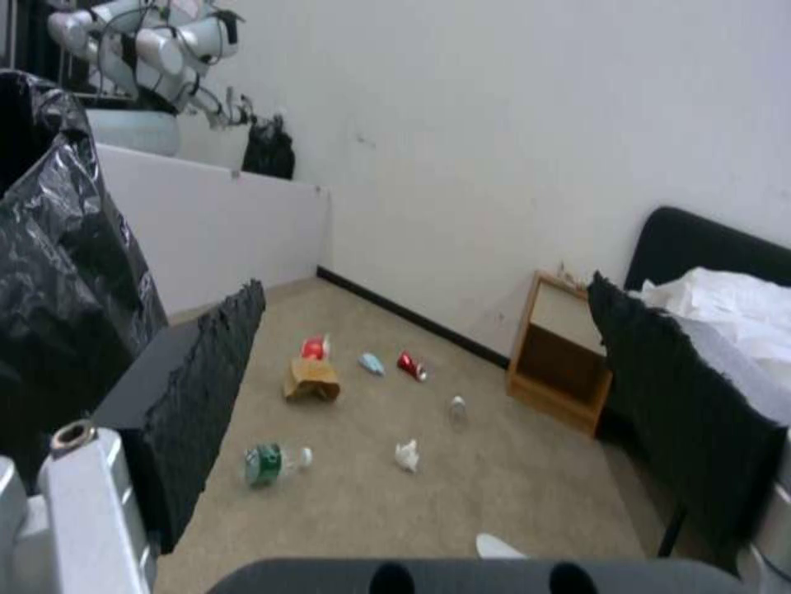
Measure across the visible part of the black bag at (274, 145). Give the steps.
Actual span ≈ 26.3 cm
Edge pixels: (248, 141), (291, 149)
Span in pixels = √((291 − 248)² + (149 − 141)²) = 44 px
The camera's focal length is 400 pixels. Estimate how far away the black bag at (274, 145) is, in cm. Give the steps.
Distance = focal length × actual span ÷ span in pixels = 400 × 26.3 ÷ 44 = 239.1 cm
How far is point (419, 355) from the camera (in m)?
1.885
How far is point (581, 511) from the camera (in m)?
1.252
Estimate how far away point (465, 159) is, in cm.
213.1
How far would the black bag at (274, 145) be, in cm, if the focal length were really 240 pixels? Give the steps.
Distance = focal length × actual span ÷ span in pixels = 240 × 26.3 ÷ 44 = 143.5 cm
